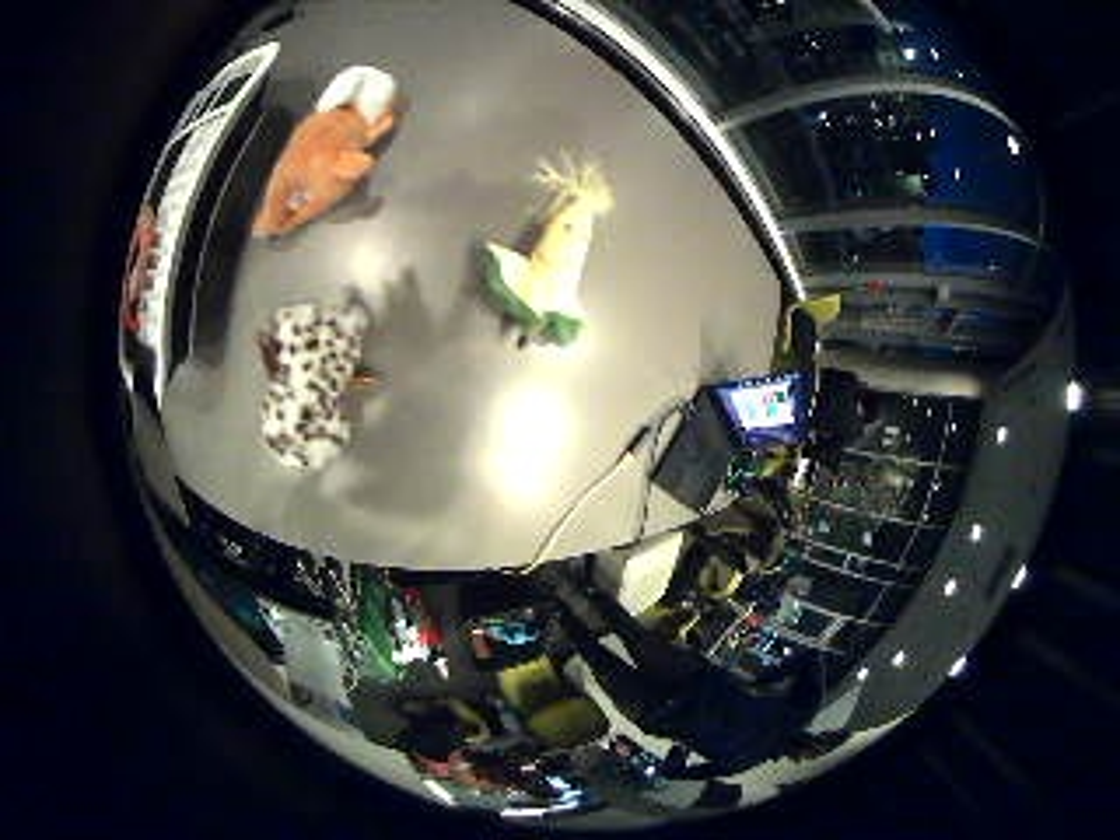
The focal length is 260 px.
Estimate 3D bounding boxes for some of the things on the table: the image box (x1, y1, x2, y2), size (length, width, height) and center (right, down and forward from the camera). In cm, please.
1. yellow corn plush toy: [486, 158, 612, 346]; [27.9, 13.5, 5.9]; [-0.5, -23.3, 27.0] cm

